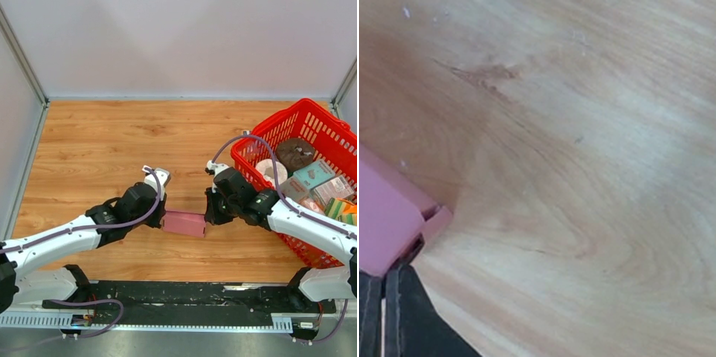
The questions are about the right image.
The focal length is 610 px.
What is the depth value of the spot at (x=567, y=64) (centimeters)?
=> About 21 cm.
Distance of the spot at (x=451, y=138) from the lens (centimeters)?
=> About 22 cm.
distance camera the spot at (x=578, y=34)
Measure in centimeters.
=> About 21 cm.
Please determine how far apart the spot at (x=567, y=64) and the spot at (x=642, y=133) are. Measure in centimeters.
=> About 3 cm.
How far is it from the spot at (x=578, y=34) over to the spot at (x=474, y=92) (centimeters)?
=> About 4 cm.
